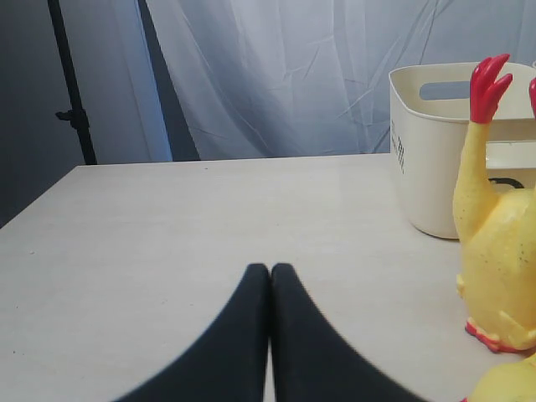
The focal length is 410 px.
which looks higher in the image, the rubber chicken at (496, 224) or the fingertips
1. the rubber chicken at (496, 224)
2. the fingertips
1.

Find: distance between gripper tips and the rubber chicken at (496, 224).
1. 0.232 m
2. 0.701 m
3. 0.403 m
1.

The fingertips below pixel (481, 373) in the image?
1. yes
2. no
2.

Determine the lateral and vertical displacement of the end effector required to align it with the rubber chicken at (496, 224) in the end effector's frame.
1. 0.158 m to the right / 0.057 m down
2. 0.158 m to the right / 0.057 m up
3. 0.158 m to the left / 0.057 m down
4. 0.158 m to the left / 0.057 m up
1.

